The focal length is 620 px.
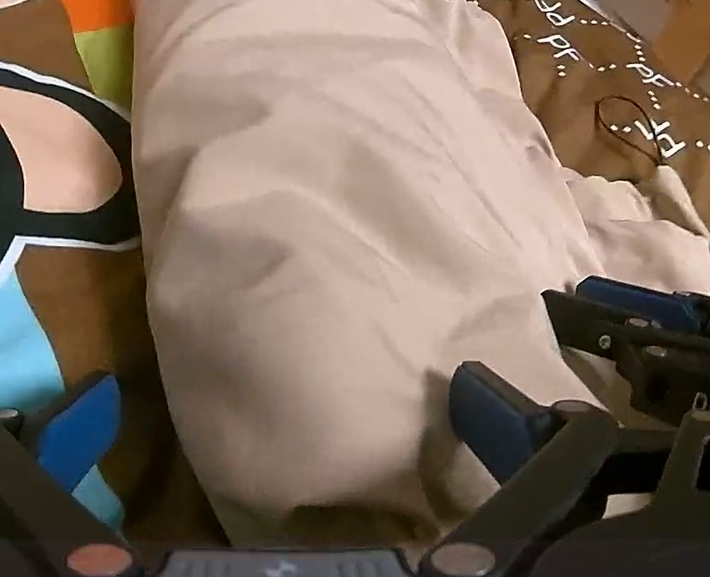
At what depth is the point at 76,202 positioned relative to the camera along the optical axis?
8.23 inches

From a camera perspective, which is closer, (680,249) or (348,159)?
(348,159)

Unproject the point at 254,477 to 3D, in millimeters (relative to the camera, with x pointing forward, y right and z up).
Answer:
(138, -22, -44)

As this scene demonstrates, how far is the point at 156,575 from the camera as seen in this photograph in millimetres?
58

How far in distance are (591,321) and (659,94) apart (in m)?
0.269

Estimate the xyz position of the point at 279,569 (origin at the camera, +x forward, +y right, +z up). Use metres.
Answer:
(0.061, -0.007, -0.030)

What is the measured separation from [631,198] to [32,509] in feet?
1.109

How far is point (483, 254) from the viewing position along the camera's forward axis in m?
0.183

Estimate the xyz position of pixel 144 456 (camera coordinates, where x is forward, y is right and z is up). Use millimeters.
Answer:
(168, -60, -50)

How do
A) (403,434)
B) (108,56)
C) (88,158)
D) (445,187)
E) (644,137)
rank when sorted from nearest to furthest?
1. (403,434)
2. (445,187)
3. (88,158)
4. (108,56)
5. (644,137)

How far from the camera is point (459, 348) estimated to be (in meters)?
0.163

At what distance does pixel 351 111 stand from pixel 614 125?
24.7 cm

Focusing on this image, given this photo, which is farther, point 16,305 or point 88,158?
point 88,158

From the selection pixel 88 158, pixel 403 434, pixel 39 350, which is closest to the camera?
pixel 403 434

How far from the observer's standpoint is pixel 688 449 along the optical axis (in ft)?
0.270

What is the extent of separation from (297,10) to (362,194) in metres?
0.104

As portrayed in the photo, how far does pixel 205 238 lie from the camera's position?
0.158 meters

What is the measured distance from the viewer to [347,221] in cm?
17.1

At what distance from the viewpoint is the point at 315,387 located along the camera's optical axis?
14.0 centimetres

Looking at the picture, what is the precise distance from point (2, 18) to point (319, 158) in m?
0.200

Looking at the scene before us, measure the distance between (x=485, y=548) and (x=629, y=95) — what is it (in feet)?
1.303

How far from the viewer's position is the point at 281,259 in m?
0.154

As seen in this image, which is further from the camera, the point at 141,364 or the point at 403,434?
the point at 141,364
